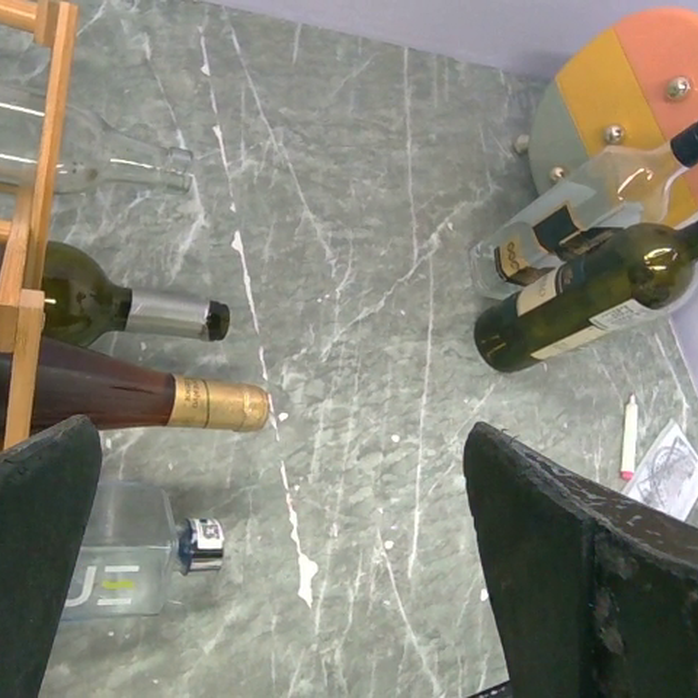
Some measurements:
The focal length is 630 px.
1. Of two statements, 'the gold cap located at (214, 403) is left of the centre' and 'the gold cap located at (214, 403) is right of the centre', which is true, the first or the second? Format: JSON
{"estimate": "the first"}
2. Could a small rightward step, from the camera's view, help line the gripper up with the silver cap located at (201, 544)? Format: JSON
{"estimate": "no"}
